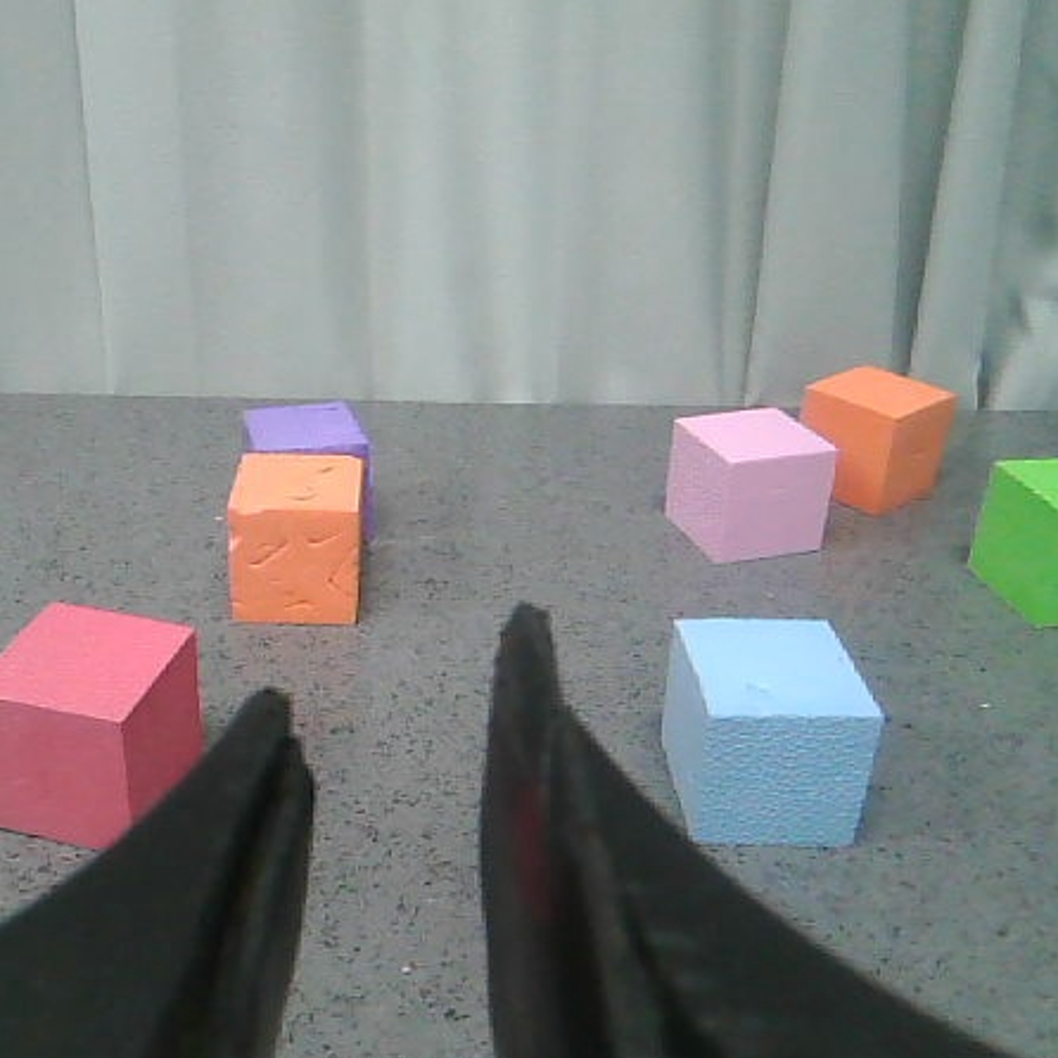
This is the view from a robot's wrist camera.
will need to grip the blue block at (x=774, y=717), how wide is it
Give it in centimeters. 8.5
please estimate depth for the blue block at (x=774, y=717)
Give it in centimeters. 40.2
